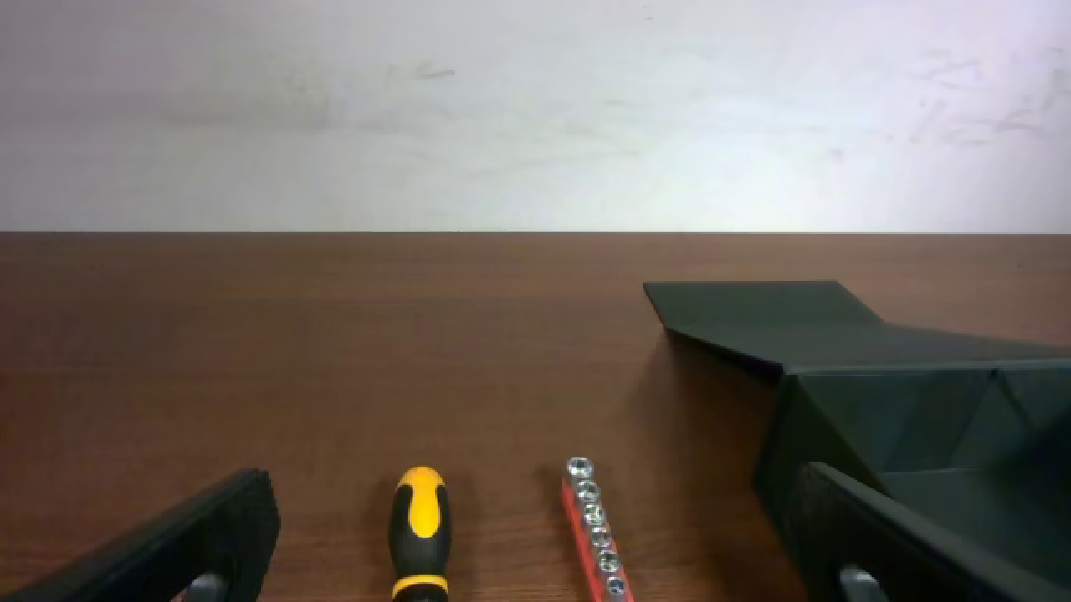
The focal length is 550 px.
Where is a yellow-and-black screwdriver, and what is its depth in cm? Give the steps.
Pixel: (422, 504)
Edge pixels: (389, 534), (450, 534)
Span in the image = 450 - 389 = 61 px
Actual span ≈ 2.9 cm
Distance from the camera = focal length * actual span / span in the image = 550 * 2.9 / 61 = 26.1 cm
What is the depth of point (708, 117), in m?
0.591
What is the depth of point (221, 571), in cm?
8.1
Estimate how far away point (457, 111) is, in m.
0.566
